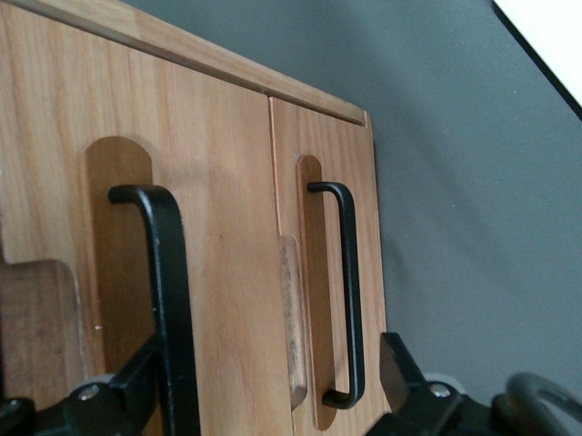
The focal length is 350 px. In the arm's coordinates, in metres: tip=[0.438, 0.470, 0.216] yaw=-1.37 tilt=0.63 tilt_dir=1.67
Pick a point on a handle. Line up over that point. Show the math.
Handle: pixel (334, 399)
Spot straight below the gripper: (425, 257)
Offset right in the image: about -0.027 m
Offset up in the image: about -0.087 m
Image right, in the arm's axes = (cos(yaw), sin(yaw)) = (cos(-1.37), sin(-1.37)) = (0.199, -0.980)
Image up, in the arm's axes = (-sin(yaw), cos(yaw)) = (0.980, 0.199)
Move = offset right * image right + offset up * image up = -0.027 * (0.199, -0.980) + (-0.087) * (0.980, 0.199) = (-0.091, 0.009) m
Target = tip + move = (0.438, 0.470) + (-0.091, 0.009) = (0.347, 0.479) m
Distance to move = sqrt((-0.091)^2 + 0.009^2) = 0.091 m
Lined up before the move (within 0.02 m)? 0.091 >= 0.02, so no
